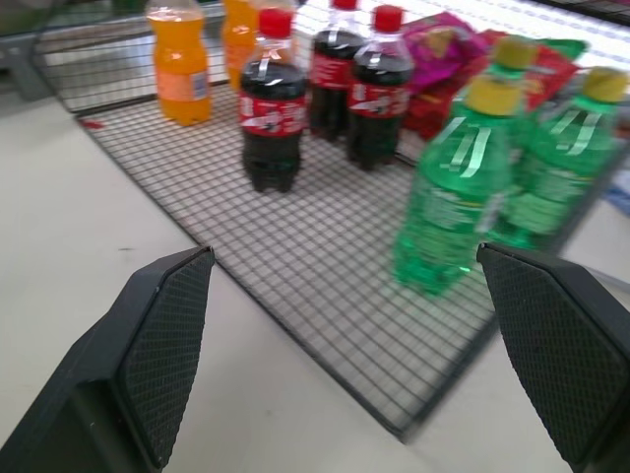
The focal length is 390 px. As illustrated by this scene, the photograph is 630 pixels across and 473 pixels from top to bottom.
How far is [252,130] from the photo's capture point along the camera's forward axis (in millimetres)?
341

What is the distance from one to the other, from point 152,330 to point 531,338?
0.242 feet

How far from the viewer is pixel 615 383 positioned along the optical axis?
62mm

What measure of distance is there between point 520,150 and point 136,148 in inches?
14.90

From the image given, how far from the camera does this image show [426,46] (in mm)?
498

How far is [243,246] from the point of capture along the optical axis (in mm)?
332

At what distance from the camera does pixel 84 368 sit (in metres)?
0.057

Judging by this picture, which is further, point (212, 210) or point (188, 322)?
point (212, 210)

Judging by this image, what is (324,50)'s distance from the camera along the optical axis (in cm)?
39.5

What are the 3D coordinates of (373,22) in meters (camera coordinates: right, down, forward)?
(0.056, -0.190, 0.344)

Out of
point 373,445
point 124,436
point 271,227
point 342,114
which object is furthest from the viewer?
point 342,114

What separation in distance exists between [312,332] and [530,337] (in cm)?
20.6

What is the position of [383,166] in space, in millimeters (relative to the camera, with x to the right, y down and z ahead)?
(84, -80, 450)

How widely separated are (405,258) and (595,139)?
162 millimetres

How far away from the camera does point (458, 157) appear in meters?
0.240

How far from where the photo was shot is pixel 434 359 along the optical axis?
27.0 cm

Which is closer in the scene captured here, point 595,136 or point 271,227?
point 595,136

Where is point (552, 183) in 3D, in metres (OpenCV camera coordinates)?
(0.188, -0.040, 0.299)

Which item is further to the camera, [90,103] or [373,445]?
[90,103]

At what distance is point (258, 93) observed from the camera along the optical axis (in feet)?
1.053

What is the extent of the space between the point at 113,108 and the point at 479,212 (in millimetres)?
450

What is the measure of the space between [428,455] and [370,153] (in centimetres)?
29.4

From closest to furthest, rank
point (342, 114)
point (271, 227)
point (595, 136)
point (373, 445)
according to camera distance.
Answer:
point (373, 445), point (595, 136), point (271, 227), point (342, 114)
